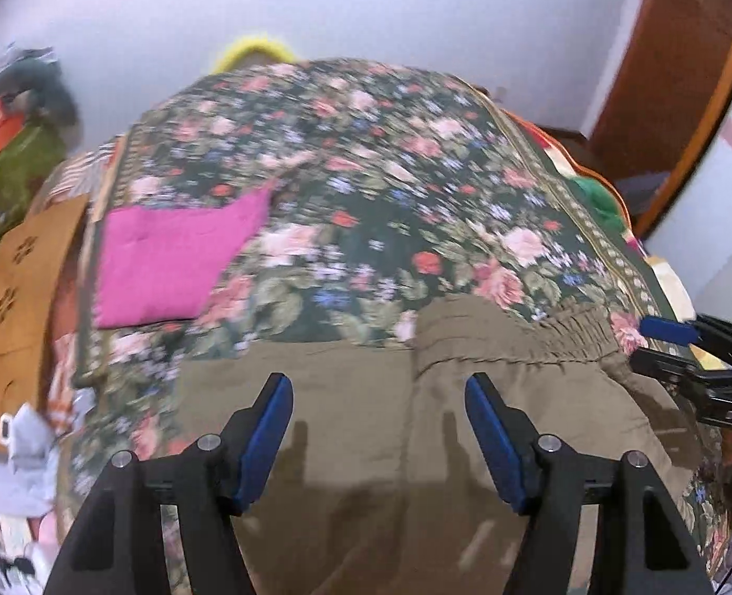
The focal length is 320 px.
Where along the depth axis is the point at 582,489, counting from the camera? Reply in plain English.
The distance between the lens and the point at 582,489 is 5.2 centimeters.
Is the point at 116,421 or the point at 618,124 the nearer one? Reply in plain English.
In the comparison between the point at 116,421 and the point at 618,124, the closer to the camera is the point at 116,421.
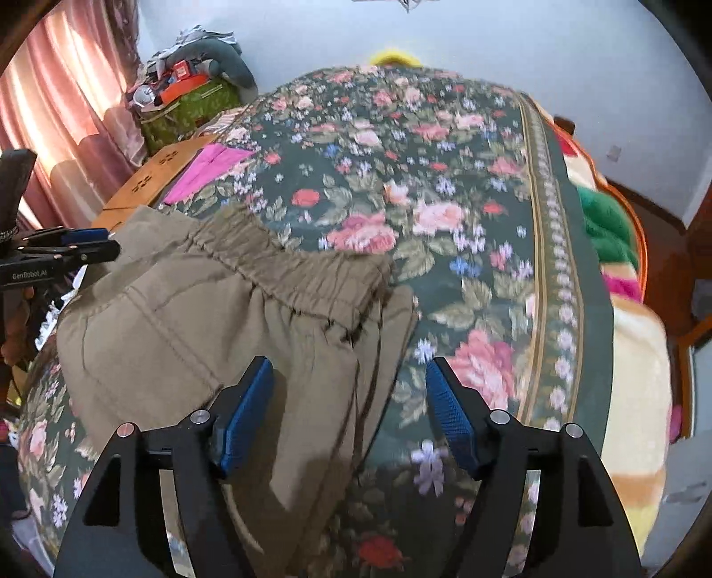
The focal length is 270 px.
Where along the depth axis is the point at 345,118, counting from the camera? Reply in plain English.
The distance between the lens and the point at 345,118 is 50.4 centimeters.
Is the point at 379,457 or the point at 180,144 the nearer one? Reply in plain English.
In the comparison between the point at 379,457 and the point at 180,144, the closer to the camera is the point at 379,457.
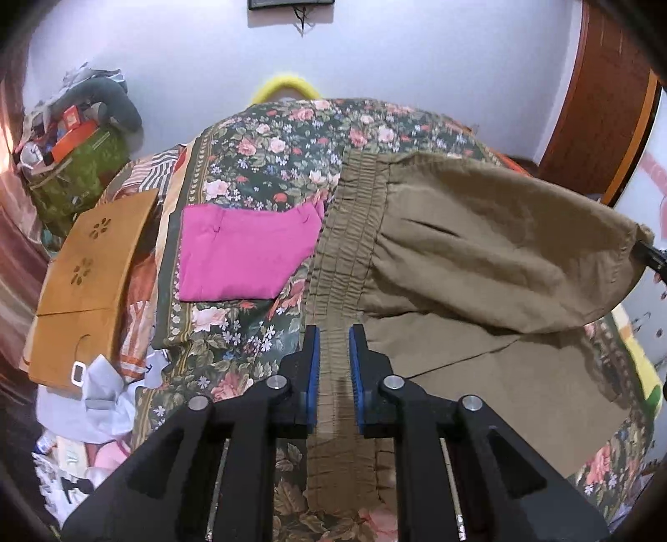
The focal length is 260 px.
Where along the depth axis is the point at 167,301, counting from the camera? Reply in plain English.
The distance between the lens and the point at 167,301 is 30.9 centimeters.
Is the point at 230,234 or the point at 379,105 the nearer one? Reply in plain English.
In the comparison between the point at 230,234 and the point at 379,105, the closer to the camera is the point at 230,234.
